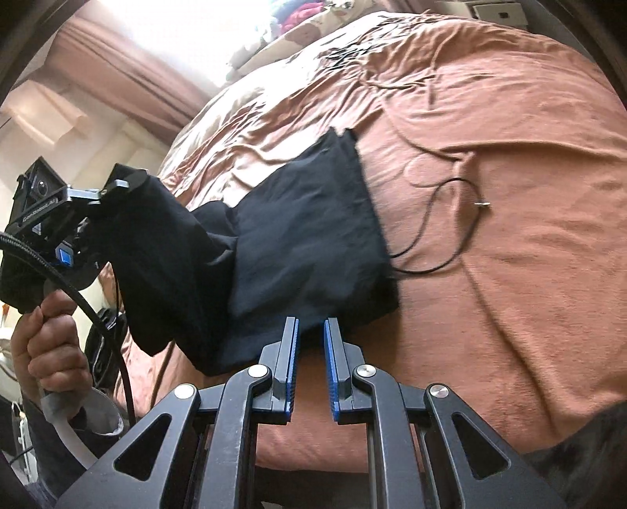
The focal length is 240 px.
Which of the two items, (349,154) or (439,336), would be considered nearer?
(439,336)

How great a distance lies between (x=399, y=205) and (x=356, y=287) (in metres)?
0.111

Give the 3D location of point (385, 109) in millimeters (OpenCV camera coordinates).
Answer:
(110, -228, 302)

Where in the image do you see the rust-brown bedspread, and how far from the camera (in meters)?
(509, 274), 0.131 meters

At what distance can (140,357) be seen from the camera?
0.348 metres

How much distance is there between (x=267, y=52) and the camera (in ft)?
3.768

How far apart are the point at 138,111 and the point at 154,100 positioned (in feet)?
0.511

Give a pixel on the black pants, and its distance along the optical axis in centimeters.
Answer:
(306,243), 20.9 centimeters

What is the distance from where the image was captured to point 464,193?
0.584ft

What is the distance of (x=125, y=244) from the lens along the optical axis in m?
0.152

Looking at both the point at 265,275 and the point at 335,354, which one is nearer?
the point at 335,354

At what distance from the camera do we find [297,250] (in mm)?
209

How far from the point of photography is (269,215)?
258mm

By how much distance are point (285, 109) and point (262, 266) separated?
1.547ft

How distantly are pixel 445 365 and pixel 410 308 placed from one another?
0.053m

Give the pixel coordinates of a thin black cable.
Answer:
(426, 219)

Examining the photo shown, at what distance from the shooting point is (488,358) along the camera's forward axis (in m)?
0.120

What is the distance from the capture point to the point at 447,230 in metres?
0.181

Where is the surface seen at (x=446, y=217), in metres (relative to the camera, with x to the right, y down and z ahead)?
(0.115, -0.039, 0.185)

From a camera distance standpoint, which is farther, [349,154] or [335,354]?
[349,154]
